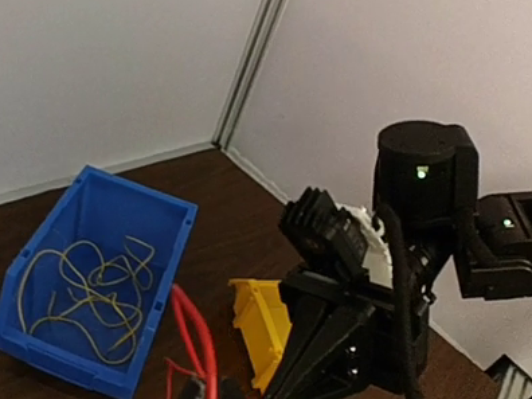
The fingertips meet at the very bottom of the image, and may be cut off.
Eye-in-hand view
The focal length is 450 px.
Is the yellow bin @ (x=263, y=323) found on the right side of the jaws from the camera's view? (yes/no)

Yes

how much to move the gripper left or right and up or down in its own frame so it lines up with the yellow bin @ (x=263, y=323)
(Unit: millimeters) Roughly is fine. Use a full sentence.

In the tool frame, pointing the fingers straight at the yellow bin @ (x=263, y=323) calls for a shift of 60 millimetres right and 283 millimetres down.

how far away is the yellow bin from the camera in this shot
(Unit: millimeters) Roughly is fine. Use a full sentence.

The scene depth at the yellow bin is 493 millimetres.

